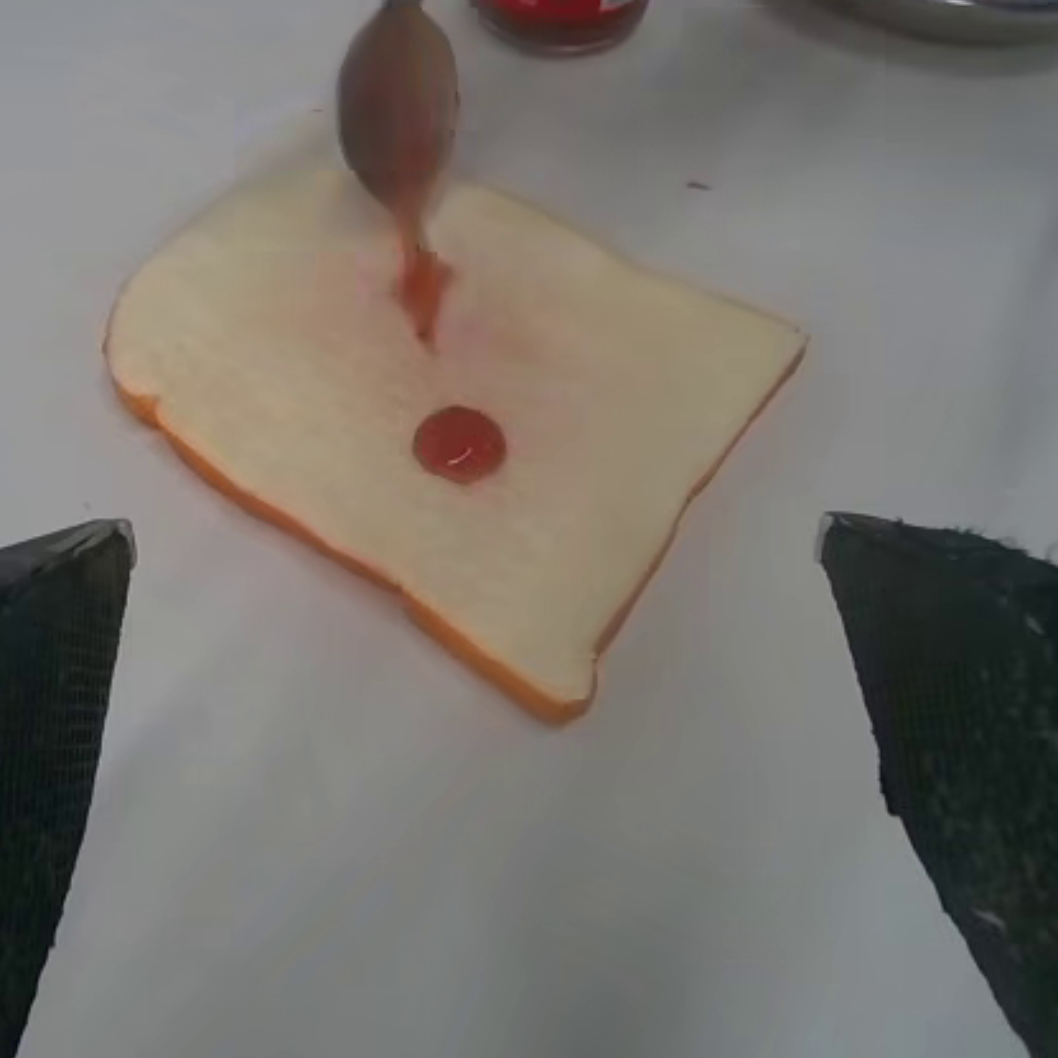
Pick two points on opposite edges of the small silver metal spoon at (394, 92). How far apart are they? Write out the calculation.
True span ≈ 2.6 cm
Endpoints: (336, 92), (459, 92)
Span in the image = 459 − 336 = 123 px
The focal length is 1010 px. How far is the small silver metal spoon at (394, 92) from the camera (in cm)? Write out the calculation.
Distance from the camera = focal length × true span ÷ span in the image = 1010 × 2.6 ÷ 123 = 21.3 cm
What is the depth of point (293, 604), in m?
0.195
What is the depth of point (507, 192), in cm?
27.1
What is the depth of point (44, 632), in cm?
7.9
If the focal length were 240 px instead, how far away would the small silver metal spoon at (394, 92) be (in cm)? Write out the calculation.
Distance from the camera = focal length × true span ÷ span in the image = 240 × 2.6 ÷ 123 = 5.1 cm
